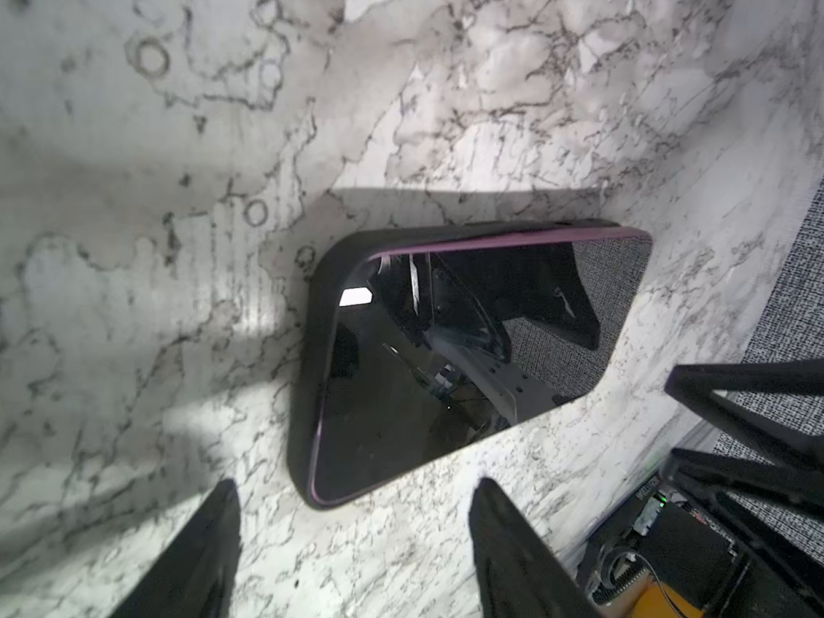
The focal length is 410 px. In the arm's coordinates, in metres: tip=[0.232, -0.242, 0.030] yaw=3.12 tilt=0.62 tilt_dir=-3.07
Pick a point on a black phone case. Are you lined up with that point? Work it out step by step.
Black phone case: at (315, 338)
Spot straight below the gripper: (318, 467)
Error right in the picture ≈ 0.003 m
Error up in the picture ≈ 0.032 m
Picture right, in the arm's axes = (cos(yaw), sin(yaw)) = (cos(3.12), sin(3.12)) = (-1.000, 0.022)
Picture up, in the arm's axes = (-sin(yaw), cos(yaw)) = (-0.022, -1.000)
Move = error right × picture right + error up × picture up = 0.003 × (-1.000, 0.022) + 0.032 × (-0.022, -1.000) = (-0.004, -0.032) m
Target = tip + move = (0.232, -0.242) + (-0.004, -0.032) = (0.228, -0.274) m
Distance to move = √((-0.004)² + (-0.032)²) = 0.032 m
Lined up (within 0.02 m)? 0.032 ≥ 0.02, so no
